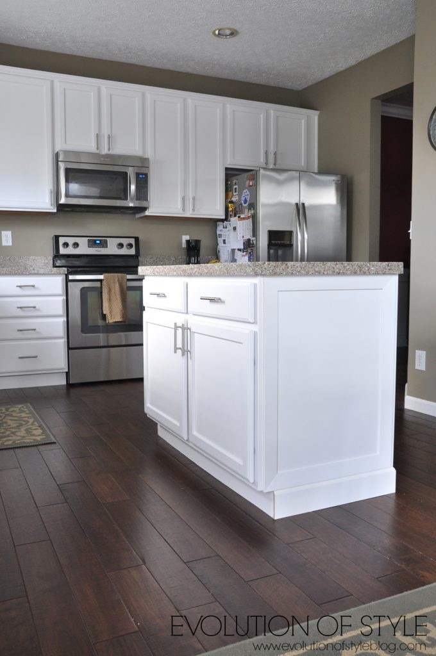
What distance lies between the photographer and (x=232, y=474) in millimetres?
2217

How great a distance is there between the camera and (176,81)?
5.04 meters

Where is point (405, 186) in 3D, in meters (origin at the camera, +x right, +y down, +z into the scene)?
(2.02, -1.53, 6.32)

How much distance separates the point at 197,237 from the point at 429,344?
7.94 ft

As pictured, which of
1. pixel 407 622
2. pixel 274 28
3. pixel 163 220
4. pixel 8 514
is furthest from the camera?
pixel 163 220

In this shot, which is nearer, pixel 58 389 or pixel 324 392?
pixel 324 392

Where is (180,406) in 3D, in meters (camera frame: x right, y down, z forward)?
(-0.17, 0.35, 2.60)

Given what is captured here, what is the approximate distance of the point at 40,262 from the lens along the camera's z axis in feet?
15.2

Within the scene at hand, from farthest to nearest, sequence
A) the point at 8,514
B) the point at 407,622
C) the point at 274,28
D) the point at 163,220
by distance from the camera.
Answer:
the point at 163,220, the point at 274,28, the point at 8,514, the point at 407,622

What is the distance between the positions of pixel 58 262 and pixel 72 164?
737mm

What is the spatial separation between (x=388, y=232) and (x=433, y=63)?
2905 millimetres

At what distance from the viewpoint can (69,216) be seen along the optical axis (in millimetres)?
4730

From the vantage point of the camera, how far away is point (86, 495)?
2238 millimetres

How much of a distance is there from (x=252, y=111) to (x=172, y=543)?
4.14m

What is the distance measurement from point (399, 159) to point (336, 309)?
15.6 ft

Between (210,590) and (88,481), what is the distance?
972 millimetres

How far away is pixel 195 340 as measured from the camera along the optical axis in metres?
2.43

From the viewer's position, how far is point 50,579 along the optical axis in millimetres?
1617

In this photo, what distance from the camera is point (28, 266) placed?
4.60m

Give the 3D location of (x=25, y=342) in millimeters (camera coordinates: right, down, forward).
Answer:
(-1394, 104, 4238)

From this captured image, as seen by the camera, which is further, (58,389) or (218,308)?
(58,389)

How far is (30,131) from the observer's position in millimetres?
4273

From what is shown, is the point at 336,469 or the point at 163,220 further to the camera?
the point at 163,220
